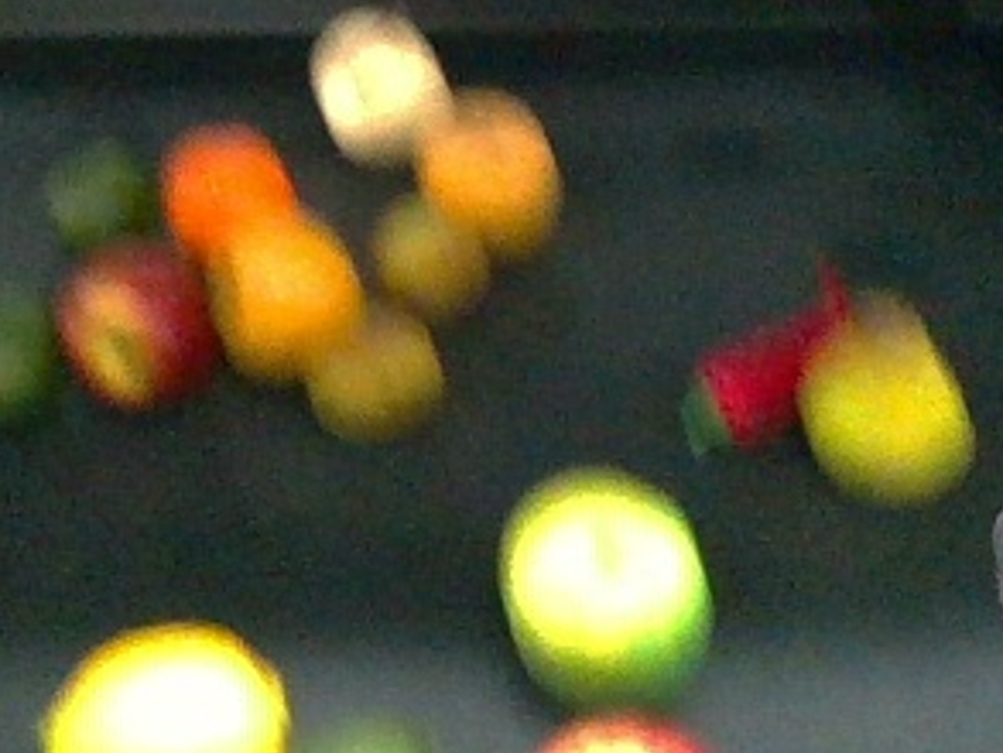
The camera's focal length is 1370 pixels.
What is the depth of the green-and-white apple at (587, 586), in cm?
54.9
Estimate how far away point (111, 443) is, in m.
0.708
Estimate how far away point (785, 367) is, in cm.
71.3
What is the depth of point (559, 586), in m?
0.548
